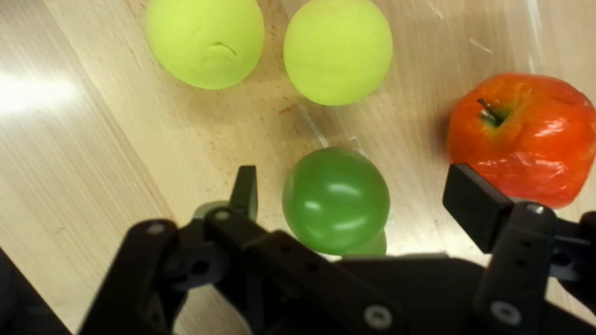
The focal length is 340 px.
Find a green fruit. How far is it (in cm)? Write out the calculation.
Pixel: (336, 191)
Endpoints: (311, 152), (359, 247)
Size in the image = √((359 − 311)² + (247 − 152)²) = 106 px
Real size ≈ 6.6 cm
Depth = focal length × real size ÷ size in the image = 340 × 6.6 ÷ 106 = 21.2 cm
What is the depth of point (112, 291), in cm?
7.9
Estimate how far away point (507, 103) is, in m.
0.21
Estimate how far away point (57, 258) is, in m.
0.26
